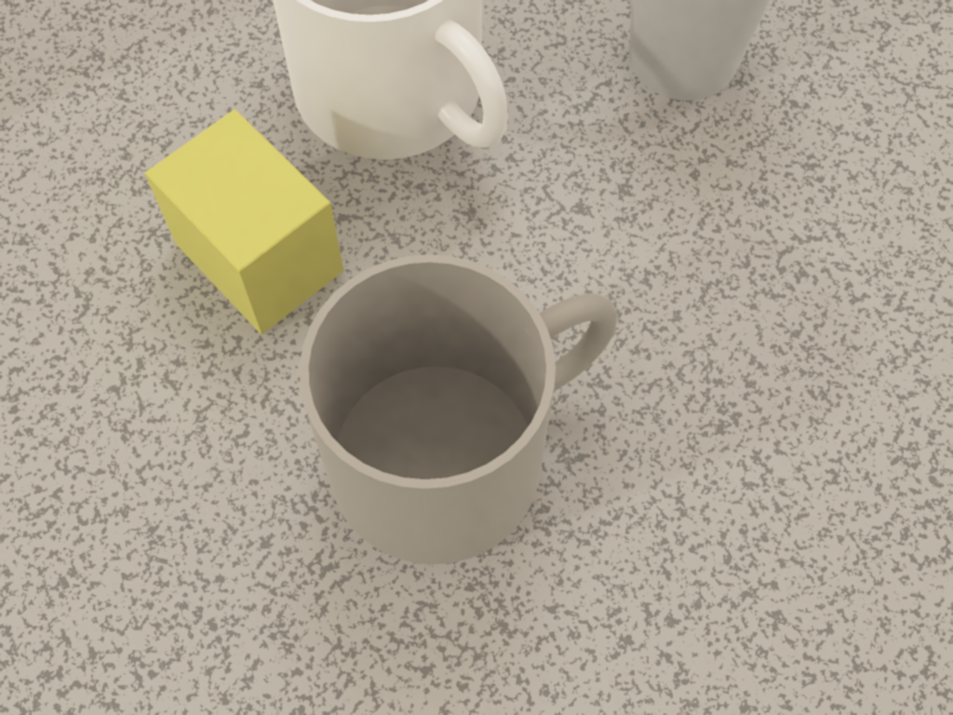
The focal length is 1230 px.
Tell me: the spot at pixel (x=303, y=353) or the block at (x=248, y=220), which is nearer the camera? Answer in a sentence. The spot at pixel (x=303, y=353) is nearer.
For the log: distance between the spot at pixel (x=303, y=353) and the block at (x=248, y=220)? I need it in millimetres. Answer in a sentence. I get 87 millimeters.
The mug at (x=438, y=400) — depth? I need it in millimetres. Tell me briefly. Maybe 502 millimeters.
What's the camera depth reading for the spot at pixel (x=937, y=458)? I need it in millimetres. Answer in a sentence. It's about 497 millimeters away.
How far is the spot at pixel (x=877, y=489) from me, looking through this camera? I need it in millimetres. Answer in a sentence. It's about 491 millimeters away.
Compute the depth of the spot at pixel (x=470, y=294) in camera coordinates. I need it in millimetres. Tell me briefly. 444 millimeters from the camera.
